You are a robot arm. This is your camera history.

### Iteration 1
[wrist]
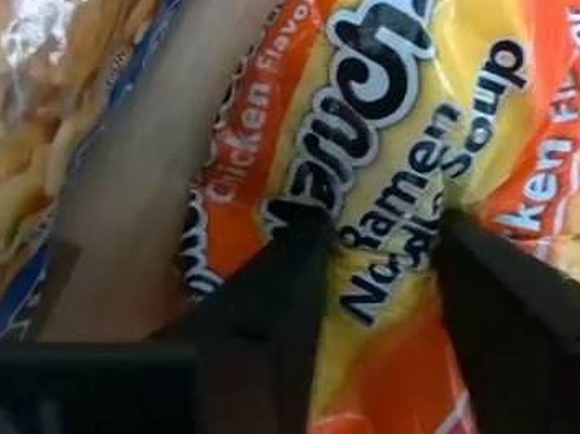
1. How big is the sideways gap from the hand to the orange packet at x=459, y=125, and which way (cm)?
1.1 cm right

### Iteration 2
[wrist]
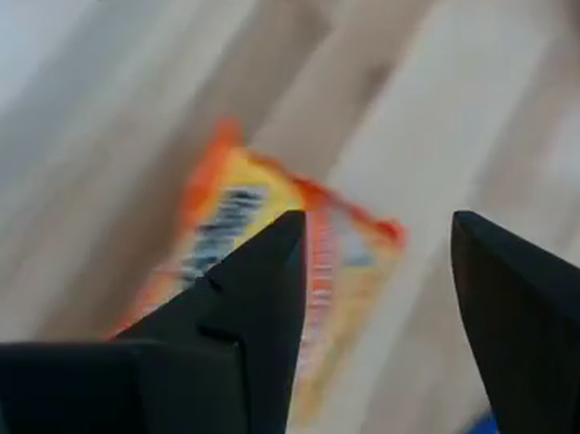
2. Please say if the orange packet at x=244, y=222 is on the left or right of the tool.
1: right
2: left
2: left
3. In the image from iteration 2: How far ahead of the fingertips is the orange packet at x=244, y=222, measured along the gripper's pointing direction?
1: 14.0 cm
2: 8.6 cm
2: 8.6 cm
